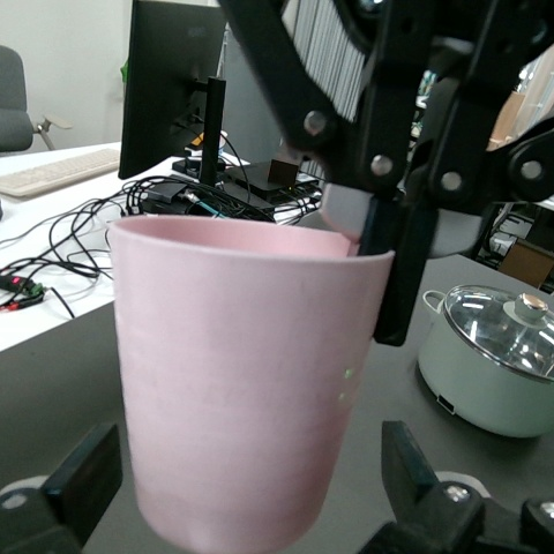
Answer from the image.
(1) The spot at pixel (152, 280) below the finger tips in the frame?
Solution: no
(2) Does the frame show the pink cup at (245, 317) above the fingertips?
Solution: yes
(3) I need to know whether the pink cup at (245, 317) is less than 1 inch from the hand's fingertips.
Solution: no
